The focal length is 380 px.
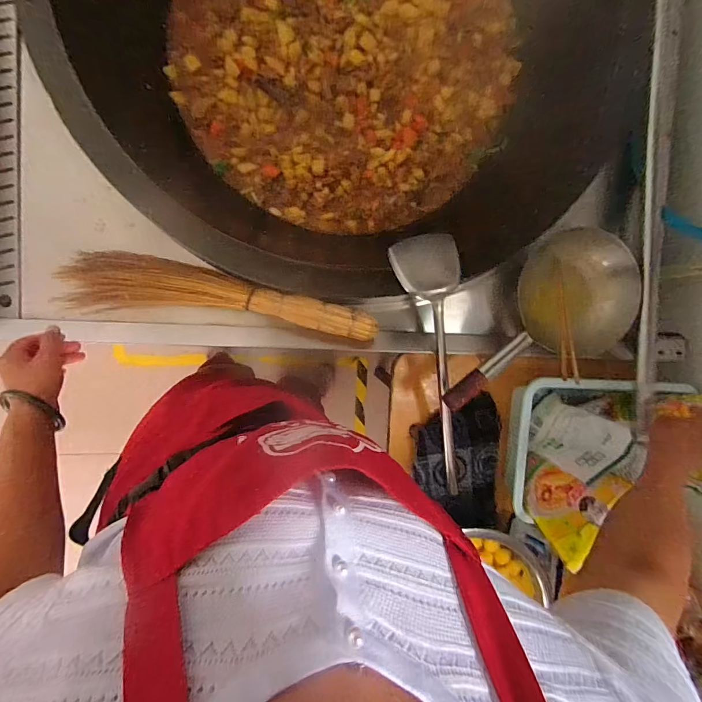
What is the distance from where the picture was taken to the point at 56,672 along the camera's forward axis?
0.571ft

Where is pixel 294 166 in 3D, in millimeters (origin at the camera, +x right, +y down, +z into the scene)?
(-123, -400, 825)

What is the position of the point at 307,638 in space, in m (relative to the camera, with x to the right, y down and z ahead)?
(-0.022, 0.147, 0.194)

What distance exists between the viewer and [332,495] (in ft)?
0.89

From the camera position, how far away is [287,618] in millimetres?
201

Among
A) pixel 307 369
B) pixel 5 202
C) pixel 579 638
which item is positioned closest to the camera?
pixel 579 638

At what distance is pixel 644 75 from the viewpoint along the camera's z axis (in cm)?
71.3

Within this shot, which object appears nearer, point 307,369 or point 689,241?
point 689,241

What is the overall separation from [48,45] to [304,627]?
32.43 inches

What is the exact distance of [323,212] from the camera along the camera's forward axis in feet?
2.75

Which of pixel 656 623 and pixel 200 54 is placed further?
pixel 200 54

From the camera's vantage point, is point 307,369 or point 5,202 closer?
point 5,202

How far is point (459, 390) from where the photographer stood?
66.4 cm

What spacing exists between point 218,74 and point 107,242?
43.7 centimetres

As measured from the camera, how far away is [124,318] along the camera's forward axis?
0.67 meters

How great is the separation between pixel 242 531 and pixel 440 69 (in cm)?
97.0

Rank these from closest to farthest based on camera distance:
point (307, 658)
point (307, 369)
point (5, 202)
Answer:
point (307, 658), point (5, 202), point (307, 369)

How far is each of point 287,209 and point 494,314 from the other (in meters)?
0.49

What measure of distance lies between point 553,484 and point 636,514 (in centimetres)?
28.2

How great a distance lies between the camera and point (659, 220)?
711mm

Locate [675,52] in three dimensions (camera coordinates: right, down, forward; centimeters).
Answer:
(63.6, -58.4, 74.6)

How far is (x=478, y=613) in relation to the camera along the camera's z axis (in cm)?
23.4

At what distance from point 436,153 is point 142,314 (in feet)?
2.33
